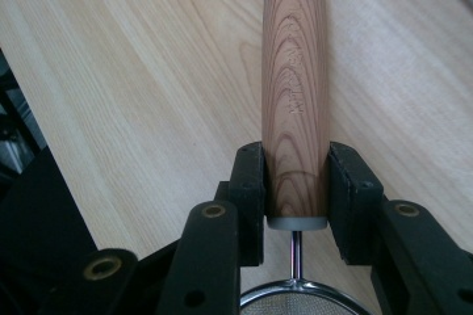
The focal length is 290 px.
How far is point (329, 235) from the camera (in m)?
0.111
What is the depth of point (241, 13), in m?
0.137
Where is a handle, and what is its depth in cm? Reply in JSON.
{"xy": [294, 141], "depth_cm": 9.1}
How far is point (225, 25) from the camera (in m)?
0.139
